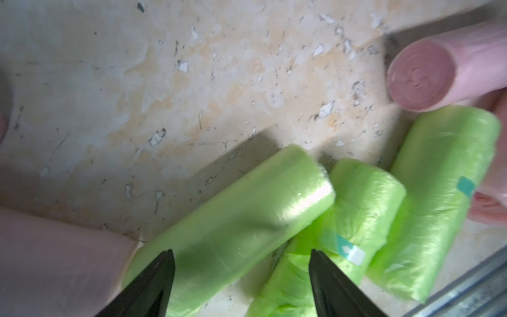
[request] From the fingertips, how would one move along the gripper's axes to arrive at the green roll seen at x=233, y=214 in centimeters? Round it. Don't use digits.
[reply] one centimetre left, one centimetre up, two centimetres forward
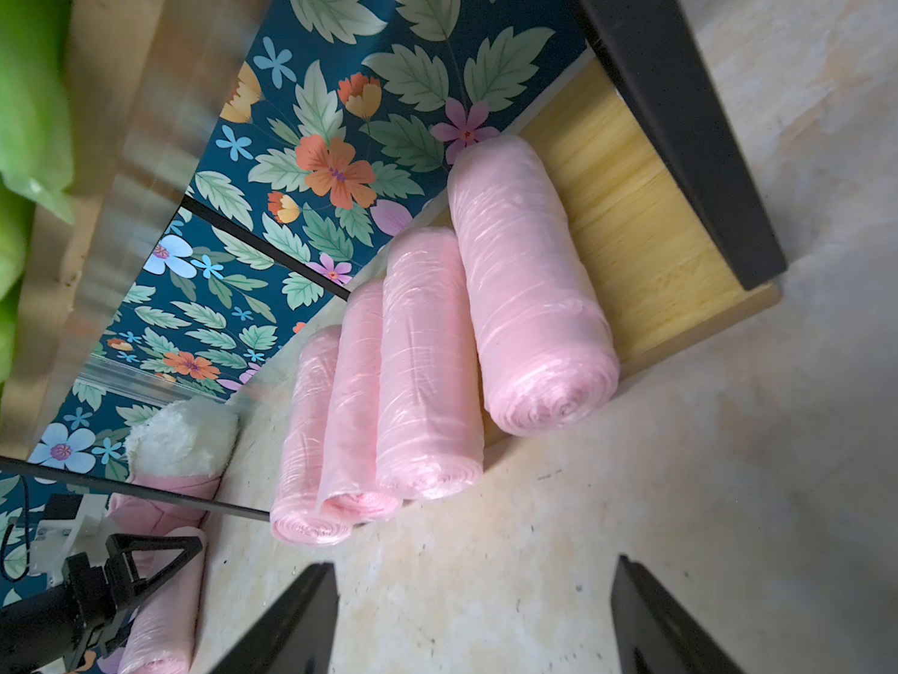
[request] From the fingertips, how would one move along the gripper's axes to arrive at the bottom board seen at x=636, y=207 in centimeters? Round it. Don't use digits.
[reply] eight centimetres right, six centimetres up, thirteen centimetres forward
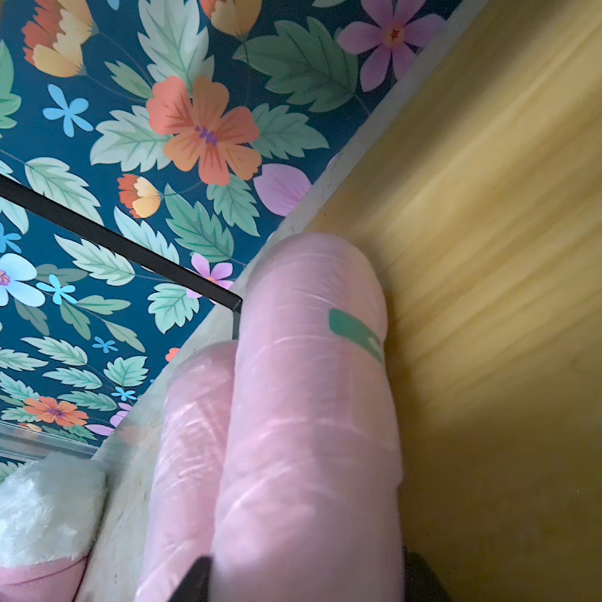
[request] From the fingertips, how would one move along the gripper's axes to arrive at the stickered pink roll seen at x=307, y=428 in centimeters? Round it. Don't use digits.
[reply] zero centimetres right, three centimetres up, one centimetre forward
